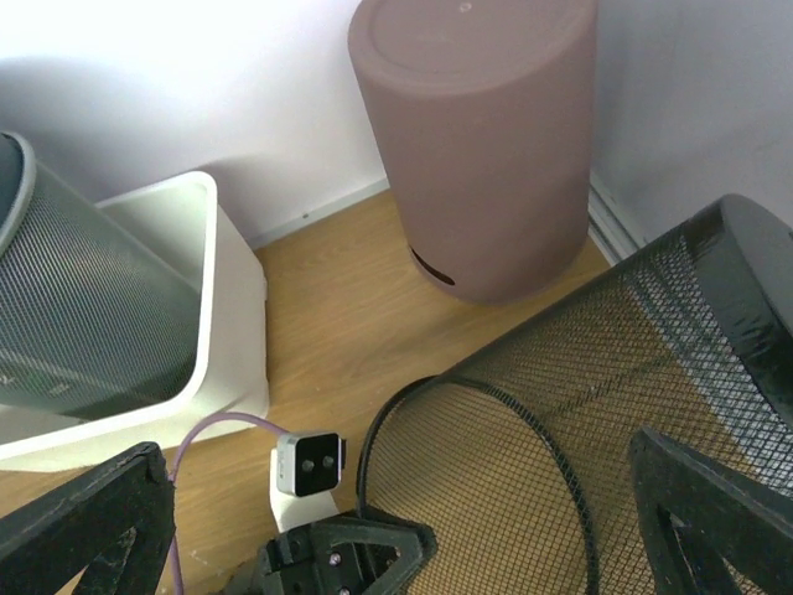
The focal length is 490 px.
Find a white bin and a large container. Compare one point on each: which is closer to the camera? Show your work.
White bin: at (175, 216), depth ≈ 55.9 cm
Large container: at (477, 89), depth ≈ 32.4 cm
Depths: 32.4 < 55.9
Closer to the camera: large container
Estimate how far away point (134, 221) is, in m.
0.562
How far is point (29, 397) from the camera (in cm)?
42.6
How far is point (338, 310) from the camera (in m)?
0.607
